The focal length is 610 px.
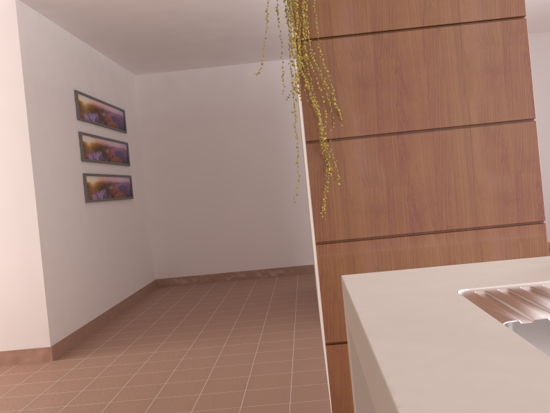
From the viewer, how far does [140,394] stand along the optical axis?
10.9 ft

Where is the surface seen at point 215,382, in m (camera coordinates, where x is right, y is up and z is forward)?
(-0.33, -0.97, 3.41)

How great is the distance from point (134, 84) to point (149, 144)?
2.34ft

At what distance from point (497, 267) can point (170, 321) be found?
4078mm

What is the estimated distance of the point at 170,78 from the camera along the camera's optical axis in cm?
716

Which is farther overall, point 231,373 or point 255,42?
point 255,42

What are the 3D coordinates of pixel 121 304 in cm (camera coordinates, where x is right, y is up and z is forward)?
(-145, -93, 585)

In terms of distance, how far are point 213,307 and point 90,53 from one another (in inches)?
102

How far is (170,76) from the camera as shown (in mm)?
7155

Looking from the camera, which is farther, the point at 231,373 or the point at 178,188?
the point at 178,188

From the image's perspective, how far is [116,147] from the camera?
6.14 meters

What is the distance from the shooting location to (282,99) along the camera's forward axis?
711cm

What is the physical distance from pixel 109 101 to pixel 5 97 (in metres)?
1.90

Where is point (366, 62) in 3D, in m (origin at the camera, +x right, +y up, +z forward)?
(0.36, 0.56, 2.39)

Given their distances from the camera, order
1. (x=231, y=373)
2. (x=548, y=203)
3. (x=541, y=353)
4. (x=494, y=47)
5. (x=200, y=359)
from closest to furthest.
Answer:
(x=541, y=353)
(x=494, y=47)
(x=231, y=373)
(x=200, y=359)
(x=548, y=203)

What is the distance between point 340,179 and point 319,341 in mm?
1922

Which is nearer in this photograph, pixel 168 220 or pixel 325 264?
pixel 325 264

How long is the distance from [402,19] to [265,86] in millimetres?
4813

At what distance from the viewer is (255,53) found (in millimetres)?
6629

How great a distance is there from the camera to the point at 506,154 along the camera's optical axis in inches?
93.7

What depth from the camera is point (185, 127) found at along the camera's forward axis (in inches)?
282

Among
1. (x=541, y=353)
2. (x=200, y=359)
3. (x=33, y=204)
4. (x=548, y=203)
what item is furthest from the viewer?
(x=548, y=203)

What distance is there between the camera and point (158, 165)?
23.6 ft
